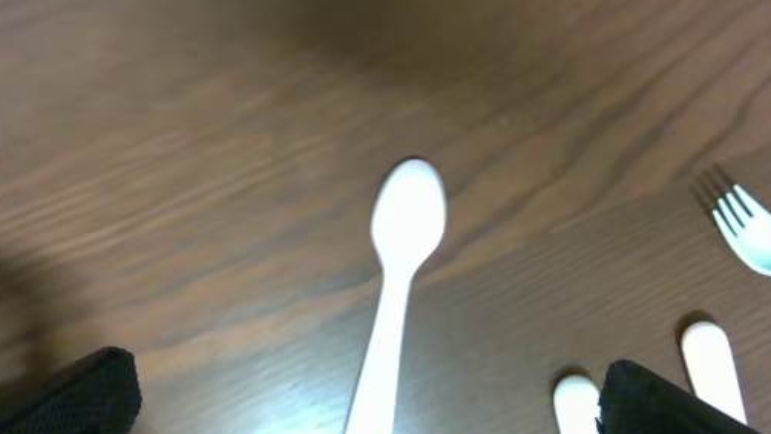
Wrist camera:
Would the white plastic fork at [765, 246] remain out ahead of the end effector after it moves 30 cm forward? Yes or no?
No.
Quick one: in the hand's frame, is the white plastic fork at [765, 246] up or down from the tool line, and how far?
Down: 4.5 cm.
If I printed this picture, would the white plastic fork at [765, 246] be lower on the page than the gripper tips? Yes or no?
No.
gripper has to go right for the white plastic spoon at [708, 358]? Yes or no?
Yes.
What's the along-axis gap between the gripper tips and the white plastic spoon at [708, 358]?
Around 12.3 cm.
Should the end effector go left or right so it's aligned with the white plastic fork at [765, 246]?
Right.
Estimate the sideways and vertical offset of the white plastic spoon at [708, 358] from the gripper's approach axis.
Right: 17.1 cm, down: 9.7 cm.
